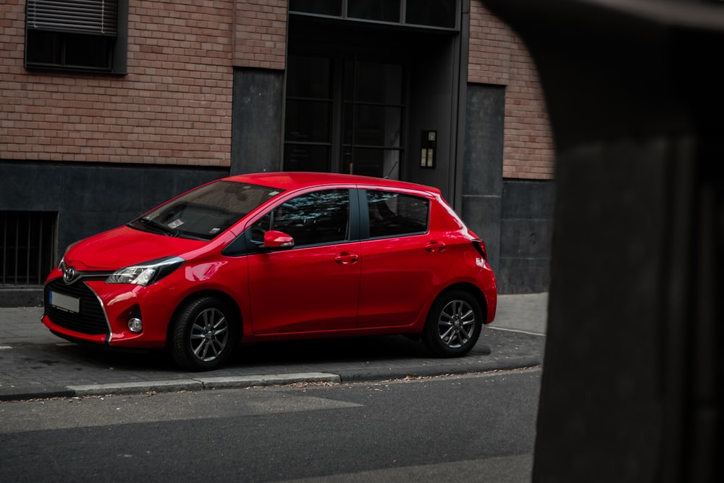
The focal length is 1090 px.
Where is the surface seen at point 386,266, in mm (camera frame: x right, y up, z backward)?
(221, -217, -9641)

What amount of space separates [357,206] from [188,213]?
1.49 m

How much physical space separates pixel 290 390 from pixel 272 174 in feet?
8.25

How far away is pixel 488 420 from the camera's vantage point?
24.0ft

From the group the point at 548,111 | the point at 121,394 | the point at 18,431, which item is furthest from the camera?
the point at 121,394

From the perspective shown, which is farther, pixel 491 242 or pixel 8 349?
pixel 491 242

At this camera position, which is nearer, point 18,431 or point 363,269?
point 18,431

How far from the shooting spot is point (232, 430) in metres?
6.71

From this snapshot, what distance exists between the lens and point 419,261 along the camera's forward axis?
9852 mm

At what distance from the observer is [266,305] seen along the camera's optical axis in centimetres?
904

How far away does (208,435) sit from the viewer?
6543 mm

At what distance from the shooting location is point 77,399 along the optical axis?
7680 mm

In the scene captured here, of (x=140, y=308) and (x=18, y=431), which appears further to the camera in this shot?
(x=140, y=308)

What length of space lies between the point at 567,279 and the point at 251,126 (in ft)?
41.4

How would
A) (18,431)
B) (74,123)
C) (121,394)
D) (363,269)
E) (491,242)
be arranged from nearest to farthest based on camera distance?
(18,431) → (121,394) → (363,269) → (74,123) → (491,242)

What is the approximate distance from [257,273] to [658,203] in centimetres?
782

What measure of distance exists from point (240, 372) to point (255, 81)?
5.86m

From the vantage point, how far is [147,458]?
19.4ft

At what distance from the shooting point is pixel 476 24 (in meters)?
15.3

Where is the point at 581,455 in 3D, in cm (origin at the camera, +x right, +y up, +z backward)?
(29, -28, -144)

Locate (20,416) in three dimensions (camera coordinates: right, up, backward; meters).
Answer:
(-2.19, -1.12, -7.01)

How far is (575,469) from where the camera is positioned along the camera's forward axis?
4.76 ft

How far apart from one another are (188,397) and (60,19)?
6.61m
